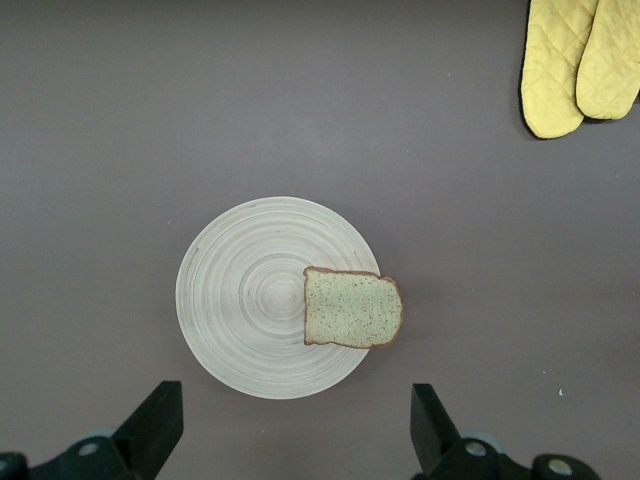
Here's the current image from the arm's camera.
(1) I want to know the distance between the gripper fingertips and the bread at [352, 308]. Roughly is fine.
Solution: The bread at [352, 308] is 39 cm away.
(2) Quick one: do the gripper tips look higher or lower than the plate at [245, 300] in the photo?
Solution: In the photo, the gripper tips appear lower than the plate at [245, 300].
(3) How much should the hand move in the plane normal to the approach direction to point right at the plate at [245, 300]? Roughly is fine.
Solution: The gripper should go 11 cm left and 6 cm down.
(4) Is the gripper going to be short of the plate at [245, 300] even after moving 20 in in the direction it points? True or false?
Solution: False.
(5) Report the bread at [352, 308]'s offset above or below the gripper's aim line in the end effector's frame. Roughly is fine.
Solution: Move 6 cm down.
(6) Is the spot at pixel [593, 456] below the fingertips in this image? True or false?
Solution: True.
